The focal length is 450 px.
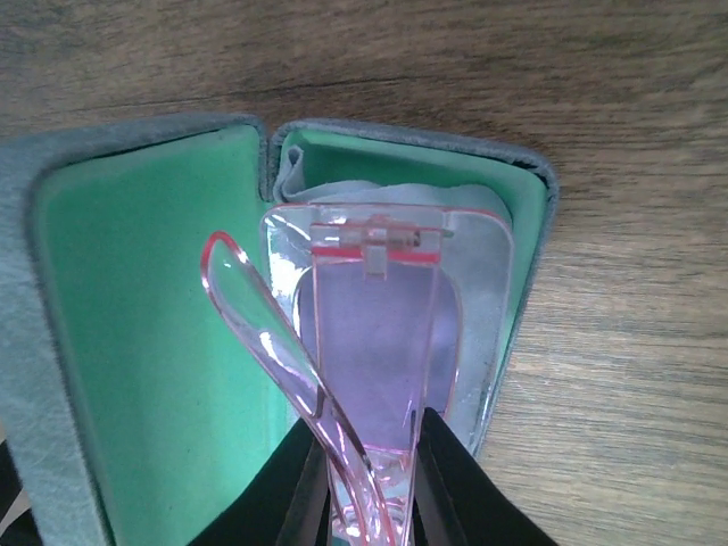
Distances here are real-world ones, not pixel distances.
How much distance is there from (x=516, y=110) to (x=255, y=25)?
0.229 ft

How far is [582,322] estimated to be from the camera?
0.115 m

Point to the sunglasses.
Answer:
(375, 330)

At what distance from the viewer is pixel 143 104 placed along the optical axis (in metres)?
0.136

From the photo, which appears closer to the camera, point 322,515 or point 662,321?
point 322,515

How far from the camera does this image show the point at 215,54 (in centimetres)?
12.1

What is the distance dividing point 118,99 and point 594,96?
0.443 ft

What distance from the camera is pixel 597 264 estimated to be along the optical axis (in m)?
0.108

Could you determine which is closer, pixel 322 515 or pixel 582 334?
pixel 322 515

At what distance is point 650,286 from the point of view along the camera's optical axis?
0.106 metres

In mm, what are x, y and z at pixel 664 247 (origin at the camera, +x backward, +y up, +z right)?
(-101, 6, 70)

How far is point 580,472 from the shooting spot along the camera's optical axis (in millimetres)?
134

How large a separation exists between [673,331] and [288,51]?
0.120 m

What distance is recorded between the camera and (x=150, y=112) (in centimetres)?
13.6

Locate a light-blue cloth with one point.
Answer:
[342,197]

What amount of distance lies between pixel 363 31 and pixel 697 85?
0.072 meters

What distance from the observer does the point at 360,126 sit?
0.368 ft

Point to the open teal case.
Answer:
[149, 342]

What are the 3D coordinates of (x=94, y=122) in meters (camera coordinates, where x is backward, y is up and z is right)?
(-0.146, 0.050, -0.088)

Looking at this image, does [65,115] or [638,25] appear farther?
[65,115]
